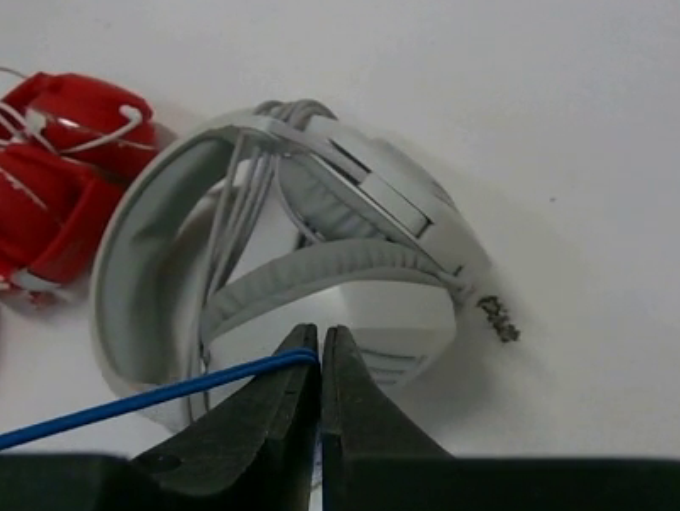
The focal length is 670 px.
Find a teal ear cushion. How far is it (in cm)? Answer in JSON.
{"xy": [316, 269], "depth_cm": 25.2}
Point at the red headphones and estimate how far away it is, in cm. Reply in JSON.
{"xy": [51, 158], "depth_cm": 38.4}
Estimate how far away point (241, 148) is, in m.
0.329
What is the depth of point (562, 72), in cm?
39.7
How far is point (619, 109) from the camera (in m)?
0.376
